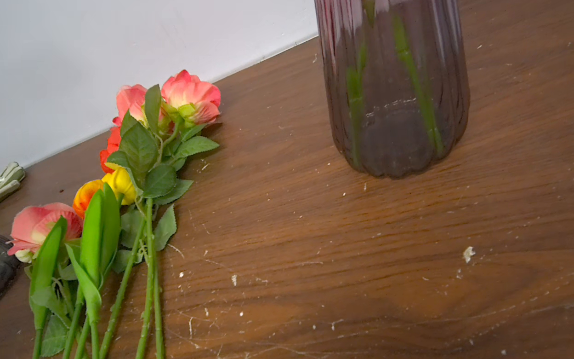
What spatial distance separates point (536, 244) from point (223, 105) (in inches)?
15.24

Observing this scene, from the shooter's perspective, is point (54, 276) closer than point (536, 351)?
No

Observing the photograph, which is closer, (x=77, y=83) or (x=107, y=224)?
(x=107, y=224)

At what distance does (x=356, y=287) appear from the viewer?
0.206 meters

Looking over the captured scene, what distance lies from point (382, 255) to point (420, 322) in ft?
0.158

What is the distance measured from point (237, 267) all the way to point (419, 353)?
0.473 feet

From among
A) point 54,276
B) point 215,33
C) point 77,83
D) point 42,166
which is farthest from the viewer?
point 42,166

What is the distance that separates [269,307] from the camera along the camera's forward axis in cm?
21.8

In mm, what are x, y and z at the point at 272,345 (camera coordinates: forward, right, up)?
(198, -10, -105)

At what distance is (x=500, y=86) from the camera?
280 mm

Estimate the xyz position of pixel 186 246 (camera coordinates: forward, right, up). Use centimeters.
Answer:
(29.5, -9.9, -6.2)

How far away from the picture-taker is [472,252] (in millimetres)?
195

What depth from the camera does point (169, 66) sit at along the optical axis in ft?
1.718

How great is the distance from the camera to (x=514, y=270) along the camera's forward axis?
181mm

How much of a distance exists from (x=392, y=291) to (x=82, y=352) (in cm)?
25.6

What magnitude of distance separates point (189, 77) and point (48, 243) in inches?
9.68

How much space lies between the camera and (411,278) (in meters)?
0.198

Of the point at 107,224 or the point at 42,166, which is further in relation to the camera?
the point at 42,166

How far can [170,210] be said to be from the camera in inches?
12.96

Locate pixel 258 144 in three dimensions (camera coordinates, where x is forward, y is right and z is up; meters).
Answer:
(0.361, -0.033, 0.036)

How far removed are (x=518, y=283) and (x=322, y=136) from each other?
0.656 ft

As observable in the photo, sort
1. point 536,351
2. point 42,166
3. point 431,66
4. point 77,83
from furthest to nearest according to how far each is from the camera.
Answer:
point 42,166
point 77,83
point 431,66
point 536,351

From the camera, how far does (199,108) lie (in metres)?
0.405
